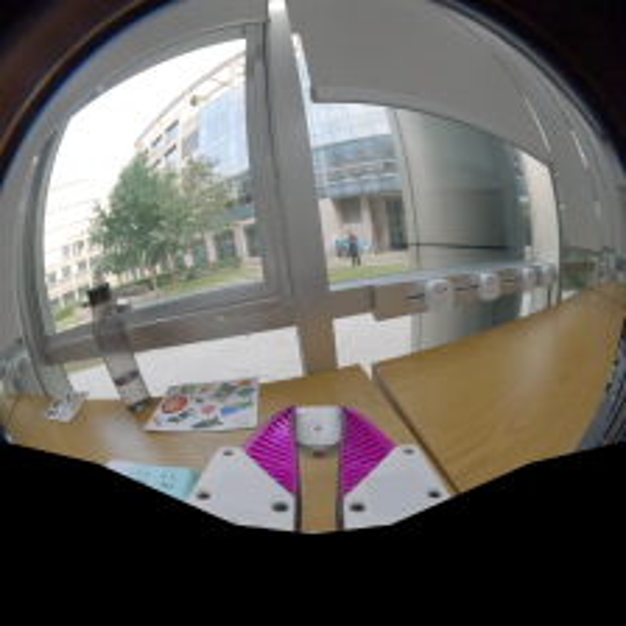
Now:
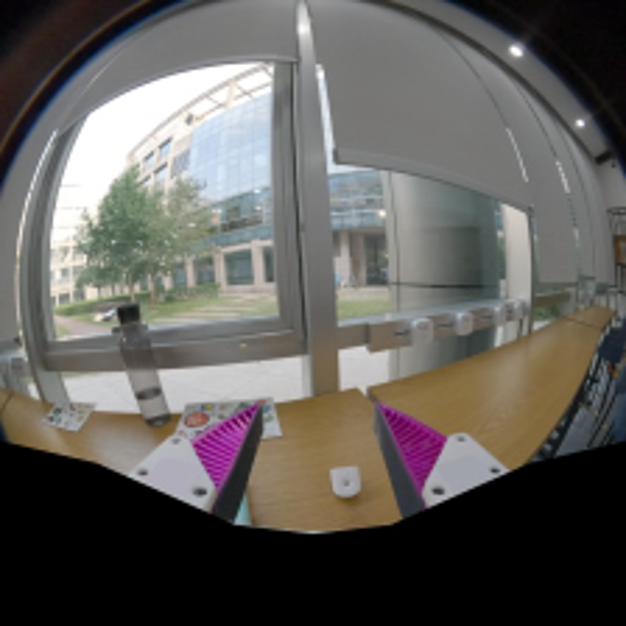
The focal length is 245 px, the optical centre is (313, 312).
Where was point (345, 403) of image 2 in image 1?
[340, 385]
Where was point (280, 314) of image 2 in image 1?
[265, 280]
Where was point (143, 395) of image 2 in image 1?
[122, 380]
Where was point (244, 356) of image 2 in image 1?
[226, 330]
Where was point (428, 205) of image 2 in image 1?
[442, 158]
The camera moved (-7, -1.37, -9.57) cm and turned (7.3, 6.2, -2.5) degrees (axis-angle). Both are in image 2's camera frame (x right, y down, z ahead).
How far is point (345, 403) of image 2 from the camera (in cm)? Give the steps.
Match in image 1: (340, 385)
Lens distortion: small
Without the rotation = (340, 385) rotated by (-7.3, -6.2, 2.5) degrees = (310, 421)
Parallax in x = 310 - 345 = -35 px
Pixels from centre = 310 - 313 = -3 px
Depth = (focal length * move right - pixels from centre * move ahead) / parallax = (245 * (-7) - (-3) * (-9.57)) / (-35) = (-1715 - 28.71) / (-35) = -1743.71 / (-35) = 49.8 cm
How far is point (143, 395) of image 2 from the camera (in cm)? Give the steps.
Match in image 1: (122, 380)
Lens distortion: too large to triangulate
Depth by eye: about 37.9 cm
